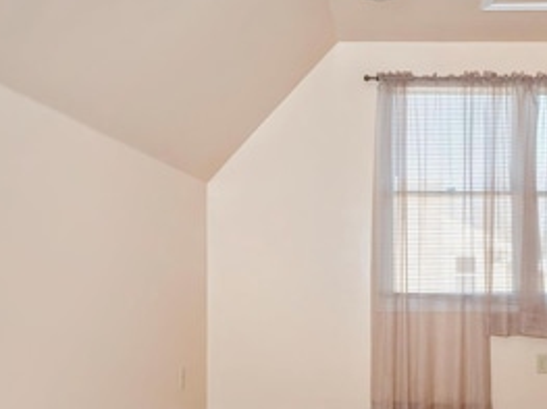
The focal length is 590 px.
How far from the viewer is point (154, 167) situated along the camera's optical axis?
10.2 feet

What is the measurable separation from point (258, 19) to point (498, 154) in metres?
1.71

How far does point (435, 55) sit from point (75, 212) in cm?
253

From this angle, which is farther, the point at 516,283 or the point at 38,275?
the point at 516,283

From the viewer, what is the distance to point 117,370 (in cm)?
253

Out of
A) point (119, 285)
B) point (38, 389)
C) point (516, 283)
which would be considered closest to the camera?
point (38, 389)

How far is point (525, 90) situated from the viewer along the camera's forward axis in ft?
12.1

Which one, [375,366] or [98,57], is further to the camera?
[375,366]

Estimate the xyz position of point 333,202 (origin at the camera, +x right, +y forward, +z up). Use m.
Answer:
(0.40, 3.85, -0.01)

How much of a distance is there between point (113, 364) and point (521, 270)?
2.44m

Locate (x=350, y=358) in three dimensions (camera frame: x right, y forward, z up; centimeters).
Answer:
(50, 368, -100)

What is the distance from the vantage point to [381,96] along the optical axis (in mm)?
3817

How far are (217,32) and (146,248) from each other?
3.40 feet

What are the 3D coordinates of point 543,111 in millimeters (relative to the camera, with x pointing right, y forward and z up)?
(1671, 3669, 554)

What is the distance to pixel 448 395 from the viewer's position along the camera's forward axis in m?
3.48

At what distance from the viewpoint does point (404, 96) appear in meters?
3.80

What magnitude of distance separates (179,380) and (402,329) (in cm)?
138

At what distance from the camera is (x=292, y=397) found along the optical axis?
3679 mm

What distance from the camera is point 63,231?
221cm

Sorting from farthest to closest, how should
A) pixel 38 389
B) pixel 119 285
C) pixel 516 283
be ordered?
pixel 516 283
pixel 119 285
pixel 38 389

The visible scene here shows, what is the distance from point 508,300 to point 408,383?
0.81 metres

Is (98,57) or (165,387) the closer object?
(98,57)

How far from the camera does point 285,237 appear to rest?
12.6 ft
